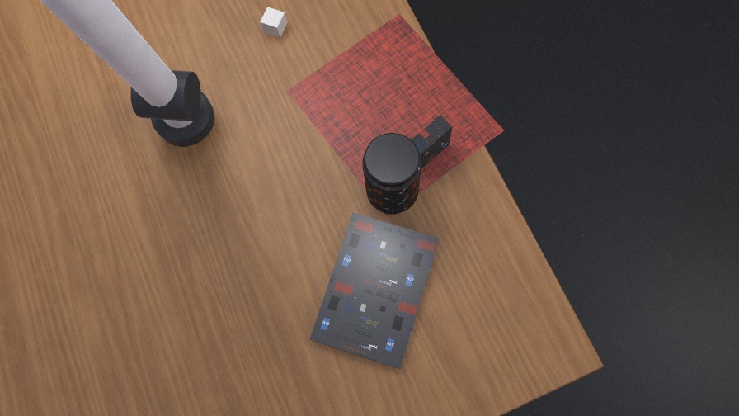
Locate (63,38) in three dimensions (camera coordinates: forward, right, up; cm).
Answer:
(116.6, -57.0, 31.6)

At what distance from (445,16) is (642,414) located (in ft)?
4.313

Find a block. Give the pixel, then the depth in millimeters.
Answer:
(274, 21), 1118 millimeters

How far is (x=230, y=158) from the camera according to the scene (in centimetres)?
108.3

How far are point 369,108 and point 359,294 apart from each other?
1.082 ft

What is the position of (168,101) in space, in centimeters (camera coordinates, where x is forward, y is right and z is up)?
(97.6, -31.4, 16.6)

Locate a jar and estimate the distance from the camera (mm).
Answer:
[392,172], 904 mm

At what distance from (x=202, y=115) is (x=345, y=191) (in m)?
0.278

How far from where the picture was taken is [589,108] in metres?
1.912

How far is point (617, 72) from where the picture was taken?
76.48 inches

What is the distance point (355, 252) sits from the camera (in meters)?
1.012

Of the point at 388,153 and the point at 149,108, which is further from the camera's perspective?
the point at 149,108

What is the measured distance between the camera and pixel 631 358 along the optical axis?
1.697 metres

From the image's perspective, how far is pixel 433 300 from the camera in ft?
3.278

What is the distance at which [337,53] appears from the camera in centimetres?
113.3

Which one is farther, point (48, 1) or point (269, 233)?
point (269, 233)

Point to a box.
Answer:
(433,139)

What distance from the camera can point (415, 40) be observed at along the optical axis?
1134 mm

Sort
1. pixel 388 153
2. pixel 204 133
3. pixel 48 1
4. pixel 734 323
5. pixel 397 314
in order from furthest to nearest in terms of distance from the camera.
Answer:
1. pixel 734 323
2. pixel 204 133
3. pixel 397 314
4. pixel 388 153
5. pixel 48 1

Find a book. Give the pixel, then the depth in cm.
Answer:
(375, 290), 99.4 cm

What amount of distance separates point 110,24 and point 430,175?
0.540 metres
